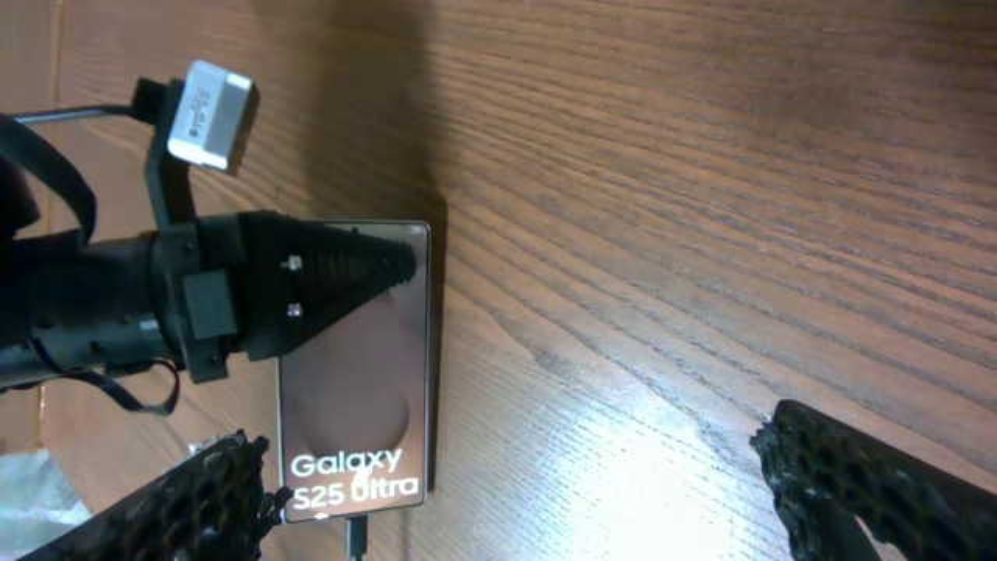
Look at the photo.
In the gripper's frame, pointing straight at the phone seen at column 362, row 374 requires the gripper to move down.
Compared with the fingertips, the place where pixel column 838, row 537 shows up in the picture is lower.
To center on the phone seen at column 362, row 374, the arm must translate left.
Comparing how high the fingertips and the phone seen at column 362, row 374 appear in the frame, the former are lower.
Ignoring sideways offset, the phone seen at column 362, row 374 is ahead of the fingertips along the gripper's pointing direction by 145 millimeters.
